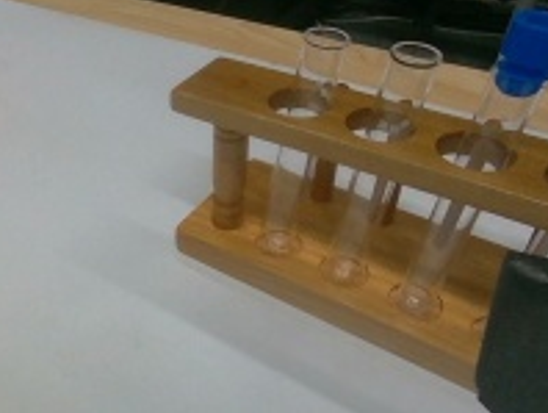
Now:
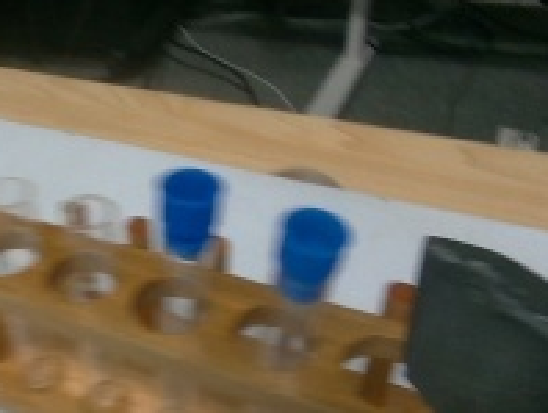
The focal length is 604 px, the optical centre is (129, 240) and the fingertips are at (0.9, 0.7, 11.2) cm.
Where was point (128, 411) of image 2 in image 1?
[367, 282]
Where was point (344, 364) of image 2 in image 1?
out of view
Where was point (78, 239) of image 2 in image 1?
[365, 96]
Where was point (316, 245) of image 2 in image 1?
out of view
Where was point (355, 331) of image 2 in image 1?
out of view
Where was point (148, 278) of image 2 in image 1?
[447, 131]
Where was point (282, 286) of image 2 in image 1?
out of view
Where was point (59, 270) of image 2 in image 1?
[351, 119]
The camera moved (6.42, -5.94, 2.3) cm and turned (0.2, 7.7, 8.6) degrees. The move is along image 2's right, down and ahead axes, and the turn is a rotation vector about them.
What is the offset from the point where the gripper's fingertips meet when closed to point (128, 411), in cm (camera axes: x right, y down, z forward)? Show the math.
In image 1: (367, 282)
Lens distortion: small
Without the rotation = (367, 282) rotated by (-0.2, -7.7, -8.6) degrees = (281, 254)
Parallax in y = 254 - 411 = -157 px
Pixels from centre = 254 - 240 = 14 px
Depth = (focal length * move down - pixels from centre * move ahead) / parallax = (604 * (-5.94) - 14 * 2.3) / (-157) = (-3587.76 - 32.2) / (-157) = -3619.96 / (-157) = 23.1 cm
Right of the camera = (x - centre x) * depth / focal length = (128 - 129) * 23.1 / 604 = 0.0 cm
Down from the camera = (y - centre y) * depth / focal length = (411 - 240) * 23.1 / 604 = 6.5 cm
Offset = (right, down, depth) - fingertips = (0.0, 6.5, 23.1) - (0.9, 0.7, 11.2) = (-0.9, 5.8, 11.9) cm
Would the fingertips close on that exact spot? no
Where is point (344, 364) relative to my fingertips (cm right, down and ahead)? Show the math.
In image 1: out of view, so can't triangulate
Depth ~ 15.5 cm
Right of the camera = (x - centre x) * depth / focal length = (344 - 129) * 15.5 / 604 = 5.5 cm
Down from the camera = (y - centre y) * depth / focal length = (364 - 240) * 15.5 / 604 = 3.2 cm
Offset = (right, down, depth) - fingertips = (5.5, 3.2, 15.5) - (0.9, 0.7, 11.2) = (4.6, 2.5, 4.3) cm
Would the fingertips close on that exact spot? no
